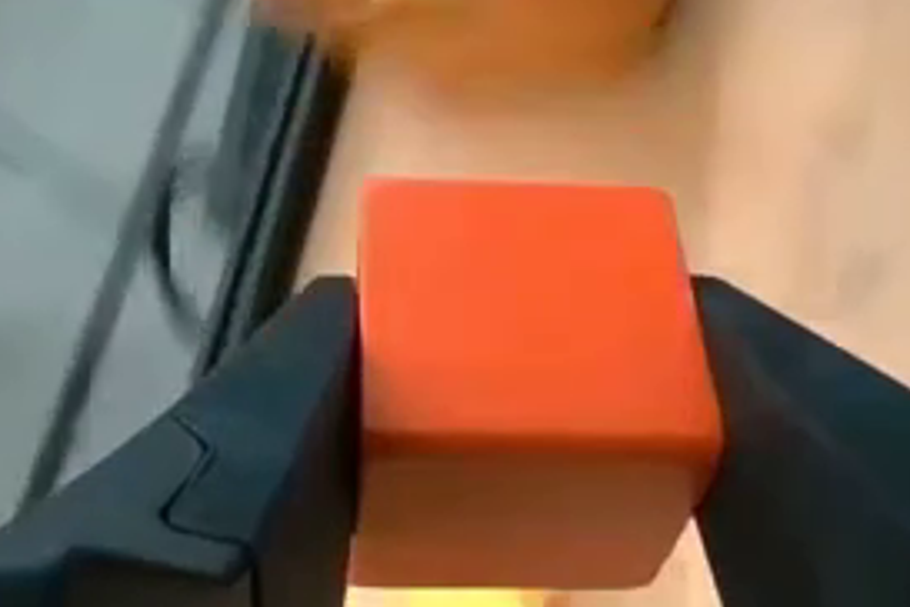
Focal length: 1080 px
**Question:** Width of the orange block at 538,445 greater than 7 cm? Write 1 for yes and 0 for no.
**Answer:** 0

